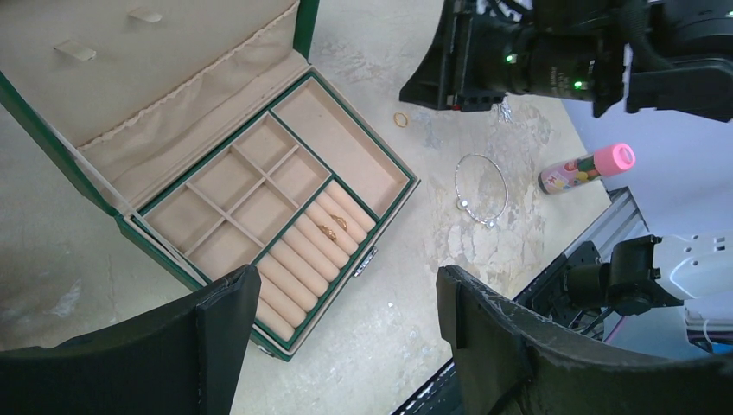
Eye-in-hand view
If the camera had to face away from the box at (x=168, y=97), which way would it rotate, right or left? right
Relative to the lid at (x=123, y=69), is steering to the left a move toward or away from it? toward
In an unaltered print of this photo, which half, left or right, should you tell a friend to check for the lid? left
